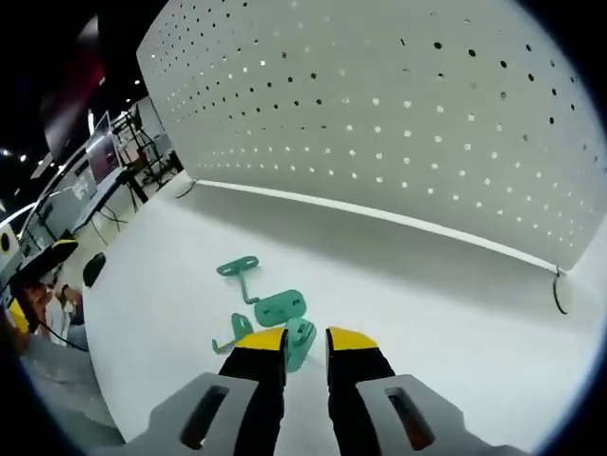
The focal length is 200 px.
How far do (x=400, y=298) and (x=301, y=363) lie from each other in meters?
0.094

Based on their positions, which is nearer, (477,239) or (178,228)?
(477,239)

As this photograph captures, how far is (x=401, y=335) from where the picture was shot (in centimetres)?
12.3

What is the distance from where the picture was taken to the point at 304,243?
0.694 feet

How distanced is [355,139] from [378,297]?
0.455ft

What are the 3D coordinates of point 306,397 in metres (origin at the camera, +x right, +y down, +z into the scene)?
(0.002, 0.120, 0.106)

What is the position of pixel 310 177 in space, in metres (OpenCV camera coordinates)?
(0.008, -0.059, 0.229)

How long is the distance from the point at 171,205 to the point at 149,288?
0.221m

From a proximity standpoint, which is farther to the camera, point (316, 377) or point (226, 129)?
point (226, 129)

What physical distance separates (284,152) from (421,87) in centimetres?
16.2

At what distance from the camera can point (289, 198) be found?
0.273m

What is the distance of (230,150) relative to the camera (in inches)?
10.51

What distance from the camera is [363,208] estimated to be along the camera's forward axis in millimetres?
226

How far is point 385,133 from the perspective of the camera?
0.145 m

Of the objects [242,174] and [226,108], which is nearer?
[226,108]

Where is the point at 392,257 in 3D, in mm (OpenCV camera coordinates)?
(83, 27, 174)

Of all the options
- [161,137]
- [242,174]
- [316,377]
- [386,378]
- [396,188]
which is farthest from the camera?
[161,137]

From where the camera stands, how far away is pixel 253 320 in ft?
0.525

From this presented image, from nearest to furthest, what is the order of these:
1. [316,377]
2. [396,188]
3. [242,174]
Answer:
[316,377] → [396,188] → [242,174]

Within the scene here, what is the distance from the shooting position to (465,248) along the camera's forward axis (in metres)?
0.156

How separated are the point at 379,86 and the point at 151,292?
340 mm

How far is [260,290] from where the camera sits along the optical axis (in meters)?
0.181

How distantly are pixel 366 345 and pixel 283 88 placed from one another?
0.213 m
